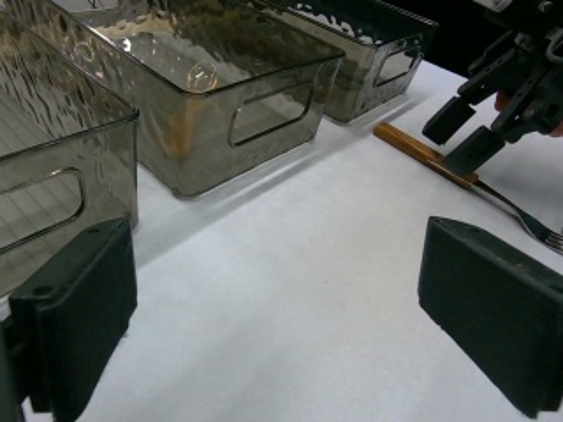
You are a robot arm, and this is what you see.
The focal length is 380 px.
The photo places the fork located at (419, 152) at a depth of 13.6 inches.
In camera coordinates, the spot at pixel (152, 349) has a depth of 6.7 inches.
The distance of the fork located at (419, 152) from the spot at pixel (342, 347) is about 8.4 inches.
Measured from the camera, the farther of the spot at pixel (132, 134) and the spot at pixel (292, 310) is the spot at pixel (292, 310).
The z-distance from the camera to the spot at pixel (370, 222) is 10.8 inches.
